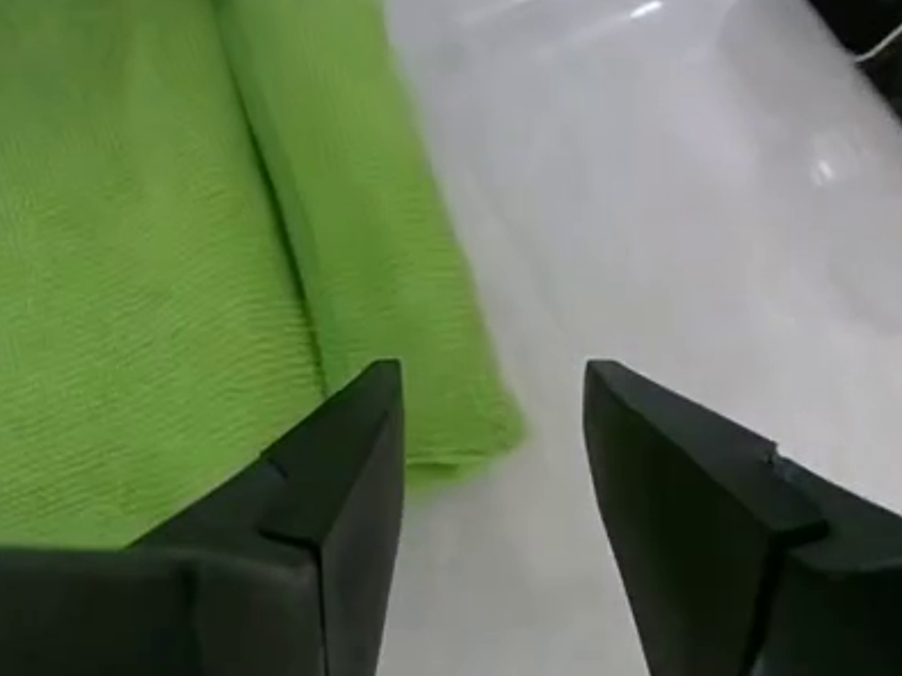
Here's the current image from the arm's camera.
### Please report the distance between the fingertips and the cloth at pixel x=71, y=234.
100 mm.

